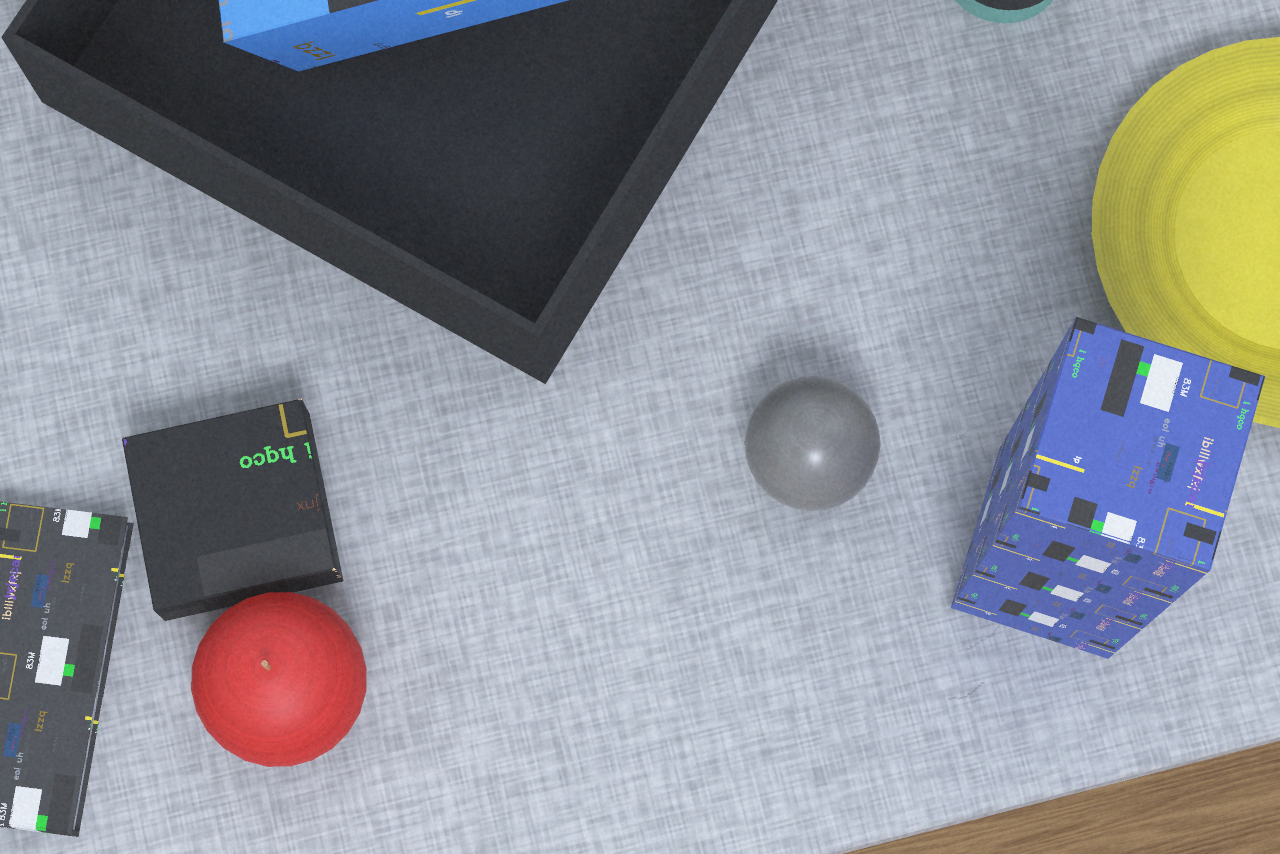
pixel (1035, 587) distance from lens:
100 cm
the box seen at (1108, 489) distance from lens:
90 cm
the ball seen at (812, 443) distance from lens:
105 cm
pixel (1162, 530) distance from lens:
89 cm
